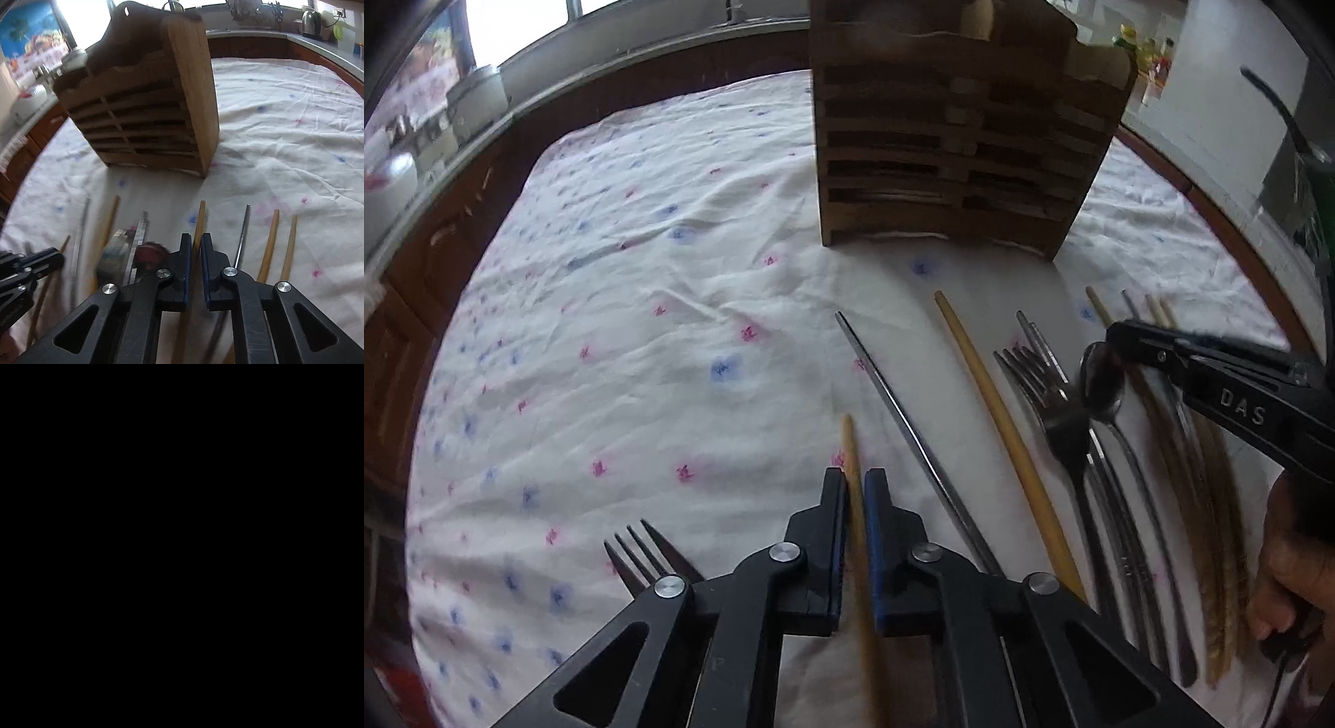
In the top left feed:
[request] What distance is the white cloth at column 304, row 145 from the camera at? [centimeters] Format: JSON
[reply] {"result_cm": 15.9}
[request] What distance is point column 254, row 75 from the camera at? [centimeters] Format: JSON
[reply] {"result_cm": 30.0}
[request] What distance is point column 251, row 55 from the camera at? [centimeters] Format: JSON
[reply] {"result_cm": 83.6}
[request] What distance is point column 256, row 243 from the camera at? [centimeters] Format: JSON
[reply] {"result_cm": 11.7}
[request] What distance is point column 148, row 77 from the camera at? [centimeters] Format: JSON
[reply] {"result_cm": 10.1}
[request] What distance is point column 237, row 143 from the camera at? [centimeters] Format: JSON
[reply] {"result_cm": 18.5}
